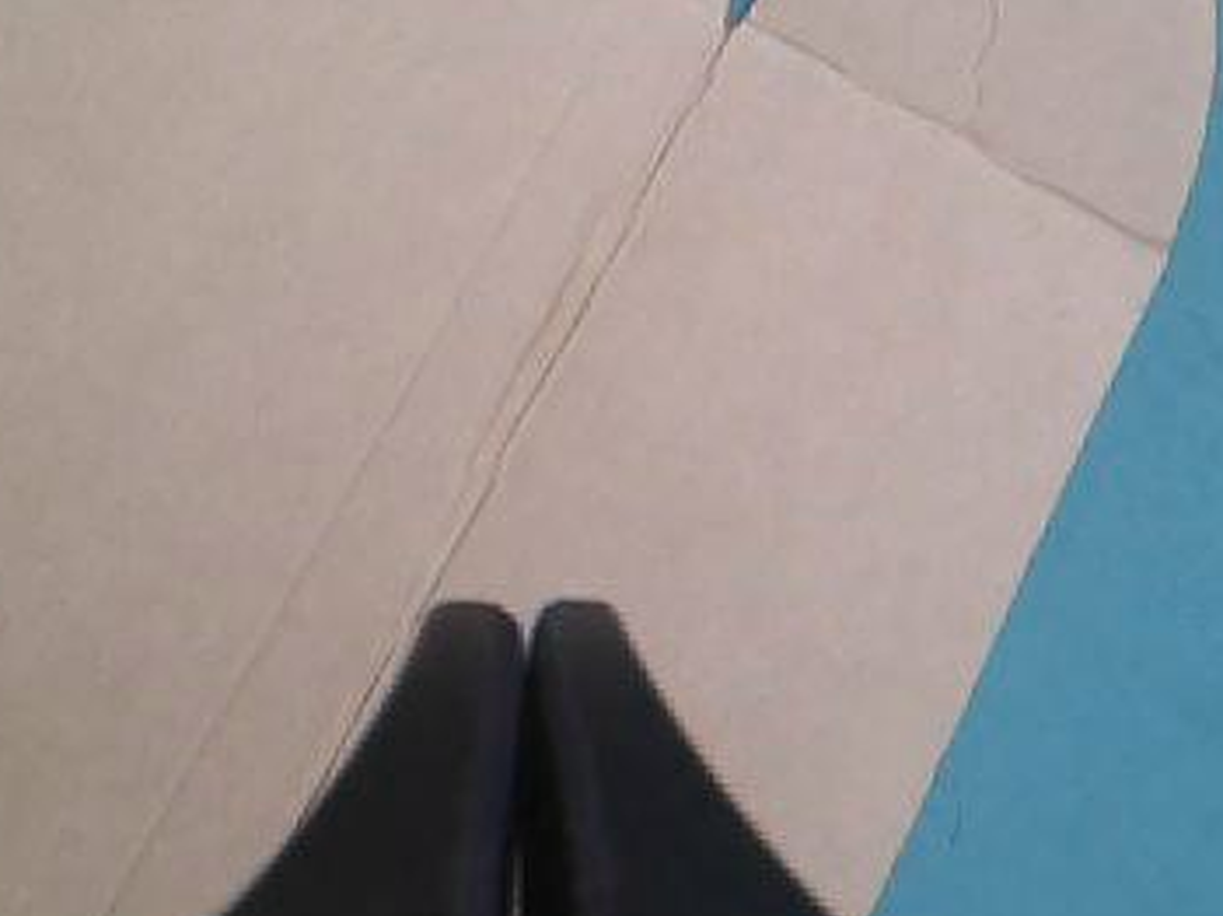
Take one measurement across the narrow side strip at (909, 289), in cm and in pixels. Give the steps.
True span ~ 9.9 cm
Edge pixels: (662, 170), (1106, 385)
Span in pixels = sqrt((1106 - 662)**2 + (385 - 170)**2) = 493 px
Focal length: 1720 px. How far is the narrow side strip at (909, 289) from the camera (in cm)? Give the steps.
Depth = focal length * true span / span in pixels = 1720 * 9.9 / 493 = 34.5 cm
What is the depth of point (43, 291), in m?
0.318
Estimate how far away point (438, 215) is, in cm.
33.3
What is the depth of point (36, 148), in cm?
32.4
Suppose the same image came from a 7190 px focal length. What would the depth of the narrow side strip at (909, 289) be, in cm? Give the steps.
Depth = focal length * true span / span in pixels = 7190 * 9.9 / 493 = 144.4 cm
